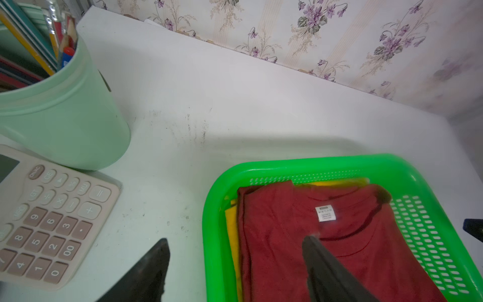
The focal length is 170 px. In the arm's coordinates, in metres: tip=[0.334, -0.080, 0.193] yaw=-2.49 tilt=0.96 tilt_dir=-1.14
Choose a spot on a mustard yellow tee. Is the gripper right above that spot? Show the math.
Mustard yellow tee: at (231, 230)
Going straight down, the gripper lands at: (212, 241)
Error right in the image ≈ 0.035 m
Error up in the image ≈ 0.012 m
Image right, in the arm's axes = (cos(yaw), sin(yaw)) = (cos(-2.49), sin(-2.49)) = (-0.795, -0.606)
Image up, in the arm's axes = (-sin(yaw), cos(yaw)) = (0.606, -0.795)
Move = error right · image right + error up · image up = 0.035 · (-0.795, -0.606) + 0.012 · (0.606, -0.795) = (-0.021, -0.031) m
Target = tip + move = (0.334, -0.080) + (-0.021, -0.031) = (0.313, -0.111) m
Length of the move = √((-0.021)² + (-0.031)²) = 0.037 m
Lined up (within 0.02 m)? 0.037 ≥ 0.02, so no
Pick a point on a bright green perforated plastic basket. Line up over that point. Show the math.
Bright green perforated plastic basket: at (300, 163)
Going straight down, the gripper lands at: (212, 241)
Error right in the image ≈ 0.126 m
Error up in the image ≈ 0.095 m
Image right, in the arm's axes = (cos(yaw), sin(yaw)) = (cos(-2.49), sin(-2.49)) = (-0.795, -0.606)
Image up, in the arm's axes = (-sin(yaw), cos(yaw)) = (0.606, -0.795)
Move = error right · image right + error up · image up = 0.126 · (-0.795, -0.606) + 0.095 · (0.606, -0.795) = (-0.043, -0.152) m
Target = tip + move = (0.334, -0.080) + (-0.043, -0.152) = (0.291, -0.232) m
Length of the move = √((-0.043)² + (-0.152)²) = 0.158 m
Lined up before moving (within 0.02 m)? 0.158 ≥ 0.02, so no
